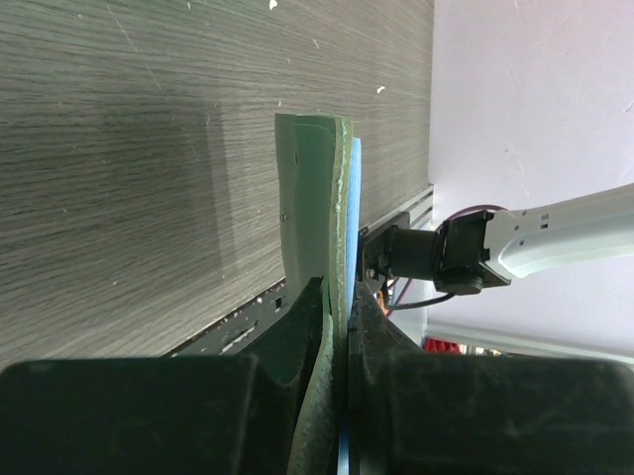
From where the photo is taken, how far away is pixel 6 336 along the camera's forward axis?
0.155m

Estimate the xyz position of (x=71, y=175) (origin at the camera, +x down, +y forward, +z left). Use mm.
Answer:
(-24, 171, 95)

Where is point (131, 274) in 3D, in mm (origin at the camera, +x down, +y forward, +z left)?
(17, 201, 85)

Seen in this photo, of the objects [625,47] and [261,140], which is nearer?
[261,140]

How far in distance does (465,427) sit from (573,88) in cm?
78.4

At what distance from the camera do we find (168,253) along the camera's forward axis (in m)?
0.222

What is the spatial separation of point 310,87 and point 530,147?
20.48 inches

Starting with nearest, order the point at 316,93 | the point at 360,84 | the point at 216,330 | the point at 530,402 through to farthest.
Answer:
the point at 530,402
the point at 216,330
the point at 316,93
the point at 360,84

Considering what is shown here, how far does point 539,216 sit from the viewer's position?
40.6 cm

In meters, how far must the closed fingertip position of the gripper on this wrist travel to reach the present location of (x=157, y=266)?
0.107

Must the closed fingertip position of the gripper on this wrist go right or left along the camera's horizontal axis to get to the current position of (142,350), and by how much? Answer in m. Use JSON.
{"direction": "left", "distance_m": 0.091}

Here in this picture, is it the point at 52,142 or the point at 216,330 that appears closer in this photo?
the point at 52,142

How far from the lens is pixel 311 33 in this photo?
13.12 inches

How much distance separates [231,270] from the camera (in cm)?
26.9

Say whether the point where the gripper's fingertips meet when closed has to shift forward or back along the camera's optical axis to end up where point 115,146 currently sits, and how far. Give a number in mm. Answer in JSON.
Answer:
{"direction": "forward", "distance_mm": 39}

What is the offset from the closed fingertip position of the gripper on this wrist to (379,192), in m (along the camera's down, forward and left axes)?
(-0.074, 0.373, -0.072)

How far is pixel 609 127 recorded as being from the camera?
25.60 inches

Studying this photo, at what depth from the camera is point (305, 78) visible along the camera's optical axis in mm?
331

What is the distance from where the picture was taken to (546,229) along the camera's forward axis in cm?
39.5

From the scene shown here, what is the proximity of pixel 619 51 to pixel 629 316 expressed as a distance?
0.442m

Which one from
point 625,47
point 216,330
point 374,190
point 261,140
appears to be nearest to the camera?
point 216,330

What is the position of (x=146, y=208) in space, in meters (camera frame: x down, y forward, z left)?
(-0.014, 0.205, 0.080)

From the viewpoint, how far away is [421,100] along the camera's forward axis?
2.222 feet

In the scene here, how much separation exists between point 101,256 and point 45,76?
0.236 feet

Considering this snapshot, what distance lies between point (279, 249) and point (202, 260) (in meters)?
0.083

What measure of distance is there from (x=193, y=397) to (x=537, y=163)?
79.0cm

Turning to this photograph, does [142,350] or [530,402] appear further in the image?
[142,350]
